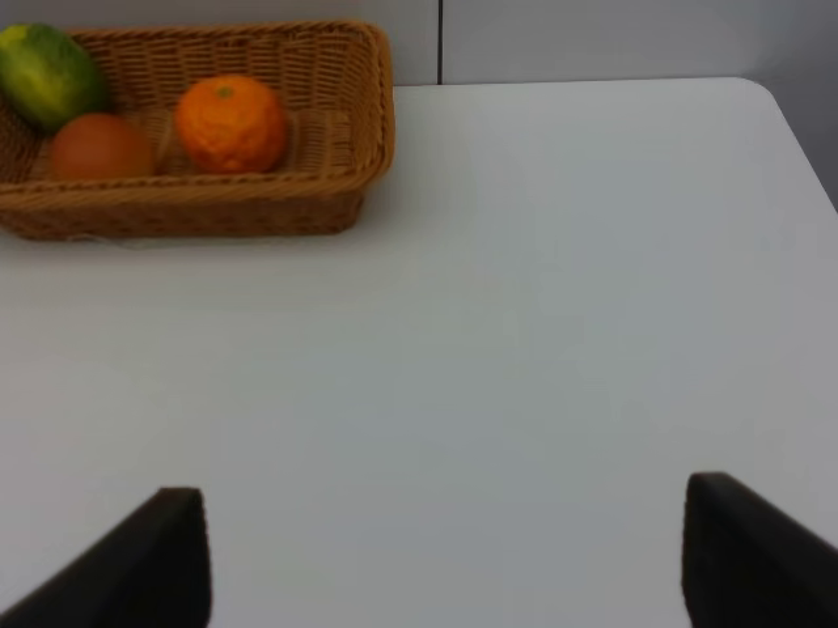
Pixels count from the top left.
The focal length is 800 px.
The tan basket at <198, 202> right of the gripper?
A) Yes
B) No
B)
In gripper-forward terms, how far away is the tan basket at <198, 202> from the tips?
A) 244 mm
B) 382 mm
B)
